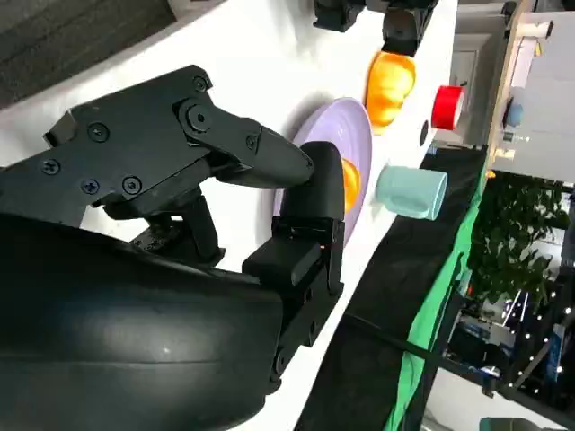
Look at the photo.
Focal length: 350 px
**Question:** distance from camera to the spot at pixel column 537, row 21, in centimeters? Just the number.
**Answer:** 192.0

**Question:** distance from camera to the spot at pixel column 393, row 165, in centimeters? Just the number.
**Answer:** 62.8

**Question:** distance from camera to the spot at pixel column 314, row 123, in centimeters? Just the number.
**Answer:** 29.7

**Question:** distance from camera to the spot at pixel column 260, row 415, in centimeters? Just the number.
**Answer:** 42.4

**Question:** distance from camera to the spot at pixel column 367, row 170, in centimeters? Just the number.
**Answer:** 44.1

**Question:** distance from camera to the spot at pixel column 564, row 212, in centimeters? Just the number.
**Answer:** 394.7

